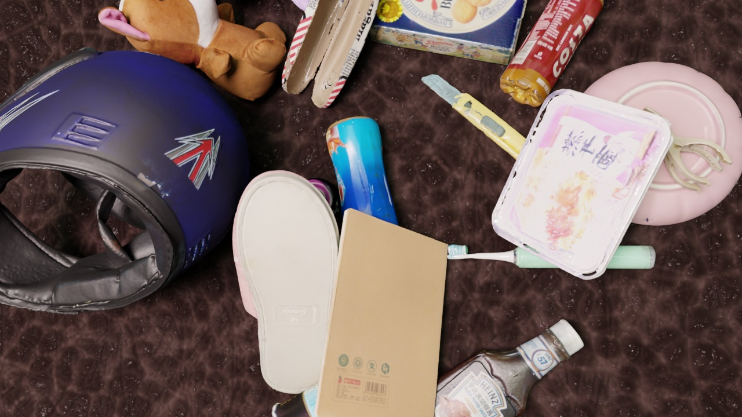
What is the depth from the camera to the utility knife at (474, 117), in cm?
64.2
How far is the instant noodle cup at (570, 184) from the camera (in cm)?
56.4
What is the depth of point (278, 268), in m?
0.56
